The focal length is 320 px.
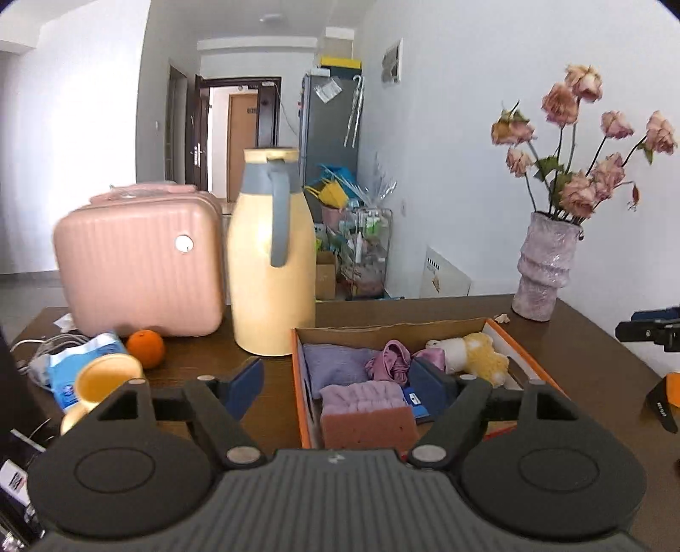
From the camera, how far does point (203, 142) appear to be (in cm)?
375.8

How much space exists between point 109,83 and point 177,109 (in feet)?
4.804

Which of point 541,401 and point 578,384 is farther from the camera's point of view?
point 578,384

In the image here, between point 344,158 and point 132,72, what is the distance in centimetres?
213.5

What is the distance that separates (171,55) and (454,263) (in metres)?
3.364

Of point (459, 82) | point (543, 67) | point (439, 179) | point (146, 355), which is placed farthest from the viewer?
point (439, 179)

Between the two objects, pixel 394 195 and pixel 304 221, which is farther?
pixel 394 195

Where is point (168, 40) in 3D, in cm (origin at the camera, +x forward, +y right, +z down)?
(210.5, -169.3, -243.0)

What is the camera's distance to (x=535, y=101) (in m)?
0.778

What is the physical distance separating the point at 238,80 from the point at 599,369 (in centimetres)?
476.7

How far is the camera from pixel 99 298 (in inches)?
16.45

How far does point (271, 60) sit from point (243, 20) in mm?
963

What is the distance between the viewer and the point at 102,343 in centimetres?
35.6

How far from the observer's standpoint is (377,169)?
2378 millimetres

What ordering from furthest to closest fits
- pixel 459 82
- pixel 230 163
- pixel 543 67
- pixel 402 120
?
1. pixel 230 163
2. pixel 402 120
3. pixel 459 82
4. pixel 543 67

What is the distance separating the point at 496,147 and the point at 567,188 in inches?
30.49

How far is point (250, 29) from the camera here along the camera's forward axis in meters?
2.917

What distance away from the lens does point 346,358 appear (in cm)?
42.9

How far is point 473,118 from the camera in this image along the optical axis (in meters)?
1.144

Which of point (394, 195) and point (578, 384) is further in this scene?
point (394, 195)

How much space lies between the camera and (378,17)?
6.556 feet

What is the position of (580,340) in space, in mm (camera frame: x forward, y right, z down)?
(558, 548, 127)

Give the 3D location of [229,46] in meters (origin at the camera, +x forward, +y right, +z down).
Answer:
(3.183, -1.453, -3.190)
